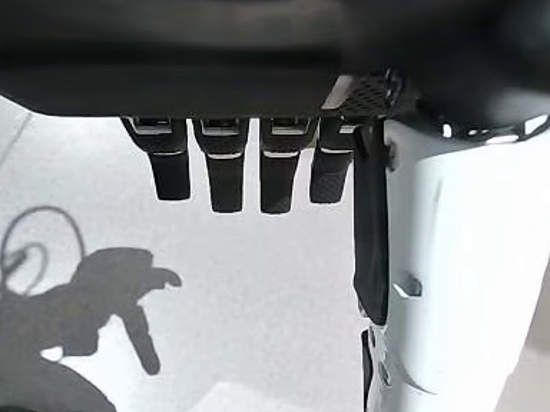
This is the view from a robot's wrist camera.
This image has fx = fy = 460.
spatial distance the point at x=42, y=193 to the point at x=211, y=342 (centimeters) = 29
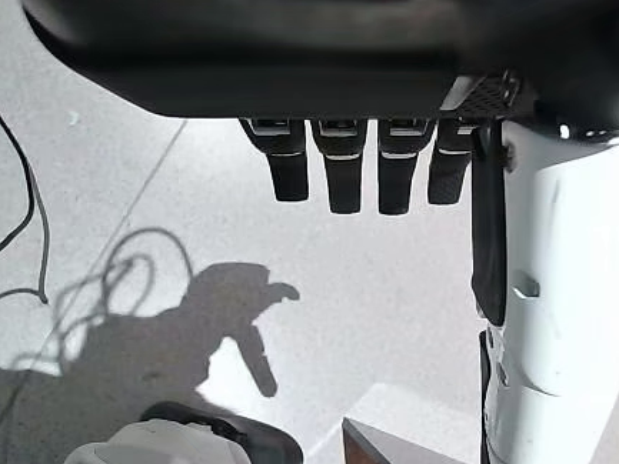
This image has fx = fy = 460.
spatial distance the point at x=79, y=119 to the point at x=156, y=384 (centimeters) = 33
